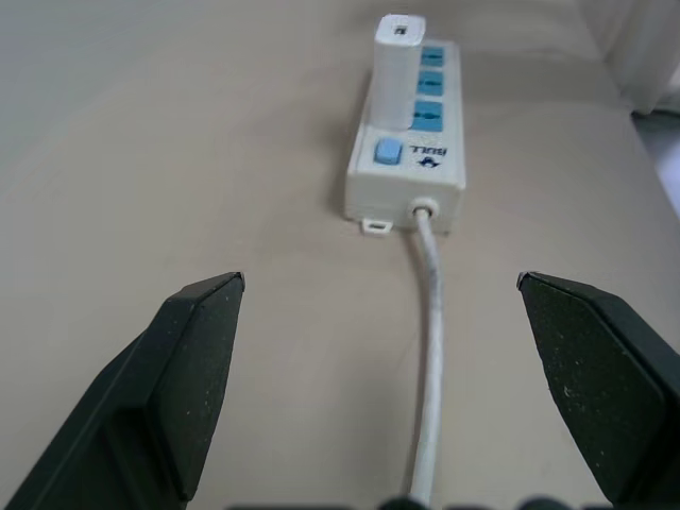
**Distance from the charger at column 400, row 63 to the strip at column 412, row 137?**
~3.8 centimetres

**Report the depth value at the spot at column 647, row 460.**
~6.2 centimetres

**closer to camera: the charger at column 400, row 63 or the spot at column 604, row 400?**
the spot at column 604, row 400

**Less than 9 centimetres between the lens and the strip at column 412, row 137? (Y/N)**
N

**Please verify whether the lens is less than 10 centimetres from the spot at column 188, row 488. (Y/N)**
Y

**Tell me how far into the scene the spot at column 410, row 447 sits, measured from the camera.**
~15.3 centimetres

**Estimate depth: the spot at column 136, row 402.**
~5.8 centimetres

